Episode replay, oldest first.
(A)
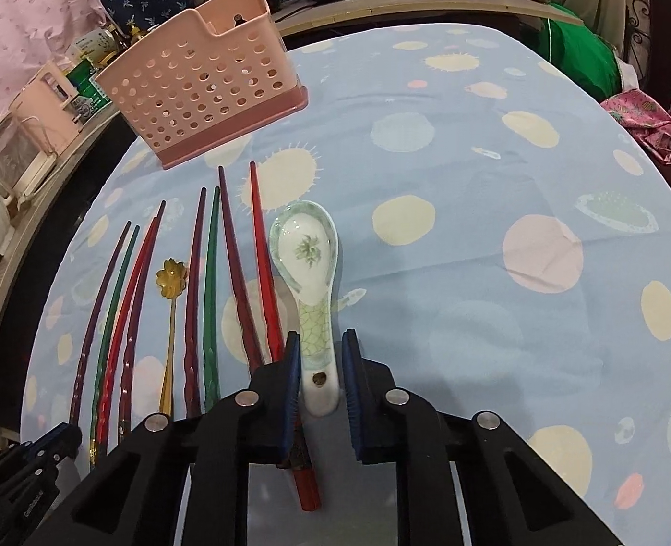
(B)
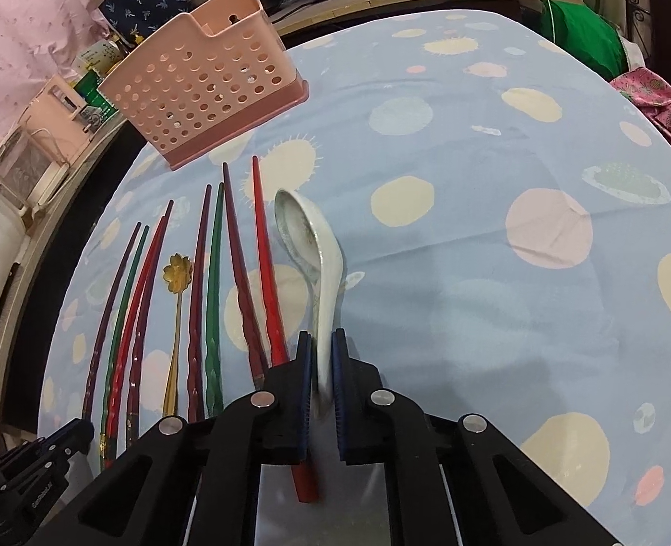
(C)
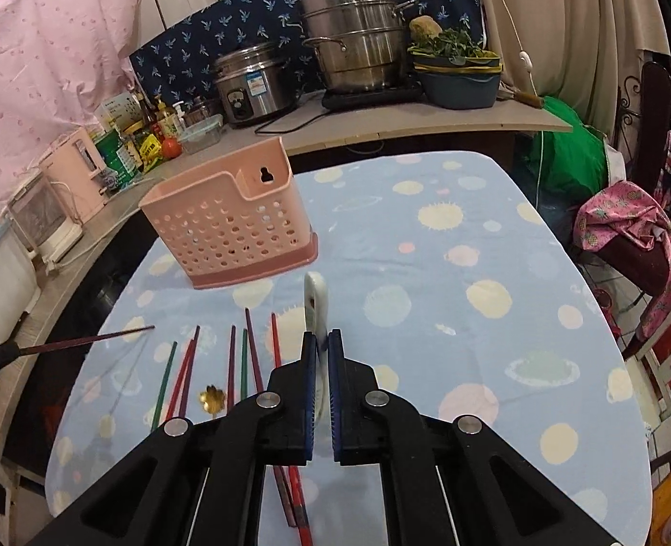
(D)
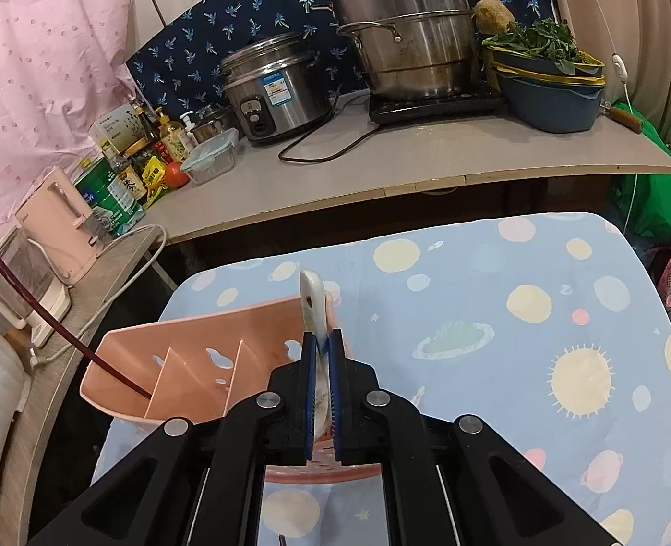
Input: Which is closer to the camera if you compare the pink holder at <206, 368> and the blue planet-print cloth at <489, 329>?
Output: pink holder
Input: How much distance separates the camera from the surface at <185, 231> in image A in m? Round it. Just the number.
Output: 0.21
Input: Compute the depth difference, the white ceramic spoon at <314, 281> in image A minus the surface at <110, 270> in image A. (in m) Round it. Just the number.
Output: -0.08
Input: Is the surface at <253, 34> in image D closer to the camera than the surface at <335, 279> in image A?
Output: No.
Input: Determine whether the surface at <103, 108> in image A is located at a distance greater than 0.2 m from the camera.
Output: Yes.
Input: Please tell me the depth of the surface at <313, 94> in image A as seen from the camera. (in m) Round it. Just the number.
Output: 0.27
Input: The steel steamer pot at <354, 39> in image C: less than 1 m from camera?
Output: Yes.
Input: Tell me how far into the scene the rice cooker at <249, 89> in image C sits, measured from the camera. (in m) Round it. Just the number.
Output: 0.75
